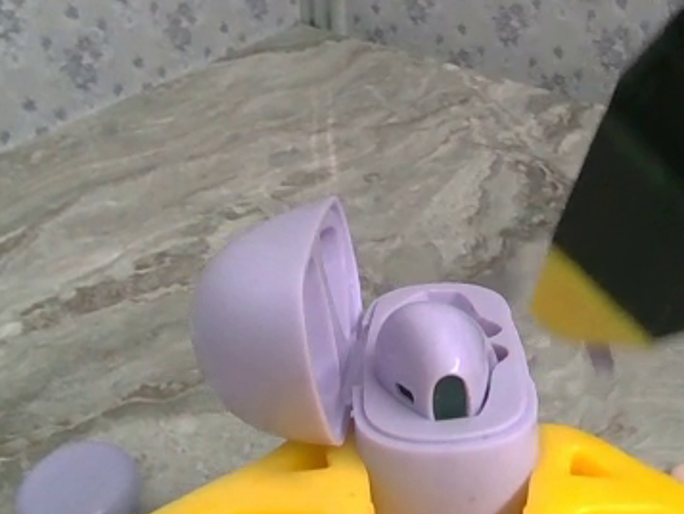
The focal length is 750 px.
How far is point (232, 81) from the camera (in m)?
0.717
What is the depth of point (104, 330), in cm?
42.8
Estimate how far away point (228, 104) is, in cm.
67.6
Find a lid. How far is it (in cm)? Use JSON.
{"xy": [276, 300], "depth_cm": 7.2}
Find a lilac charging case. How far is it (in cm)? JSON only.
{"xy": [420, 374], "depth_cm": 7.5}
